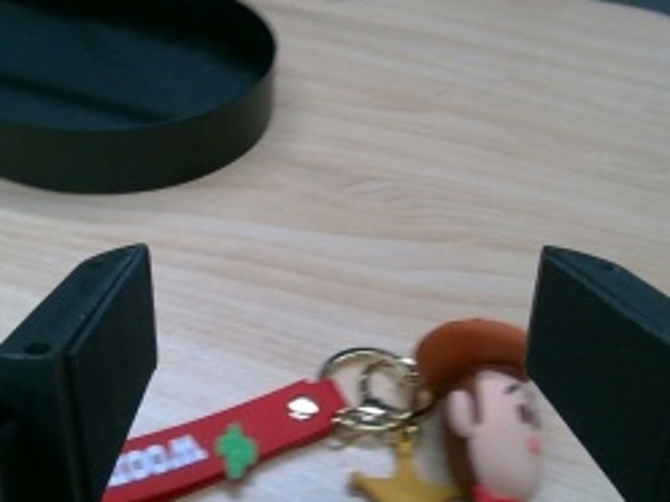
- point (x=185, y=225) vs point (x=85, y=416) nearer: point (x=85, y=416)
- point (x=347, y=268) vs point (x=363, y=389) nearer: point (x=363, y=389)
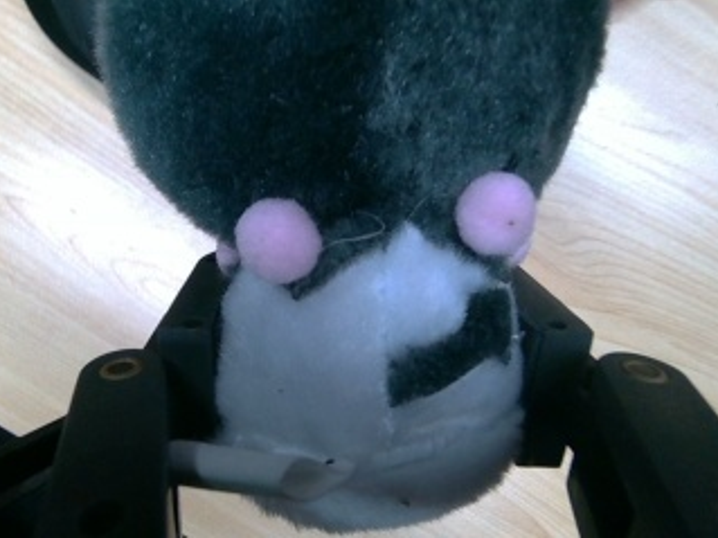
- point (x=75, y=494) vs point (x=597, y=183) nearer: point (x=75, y=494)
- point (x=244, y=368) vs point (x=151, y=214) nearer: point (x=244, y=368)
